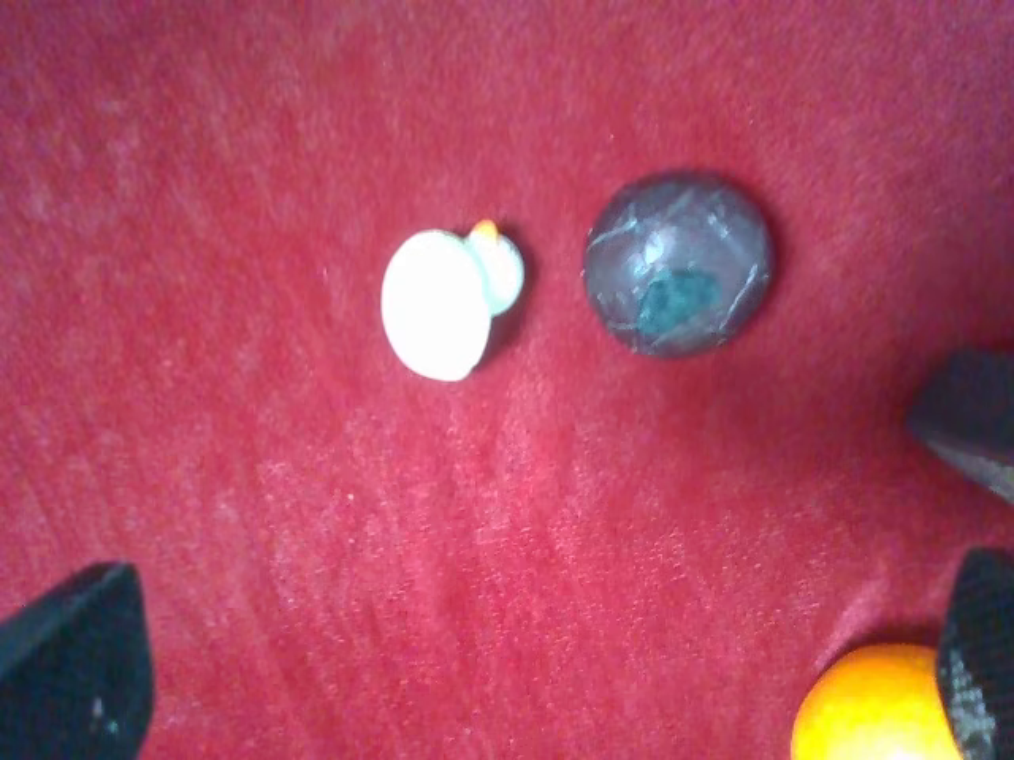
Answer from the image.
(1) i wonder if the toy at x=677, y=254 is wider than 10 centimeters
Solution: no
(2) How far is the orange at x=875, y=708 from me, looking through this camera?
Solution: approximately 311 millimeters
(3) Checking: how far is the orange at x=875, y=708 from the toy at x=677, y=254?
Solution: approximately 160 millimeters
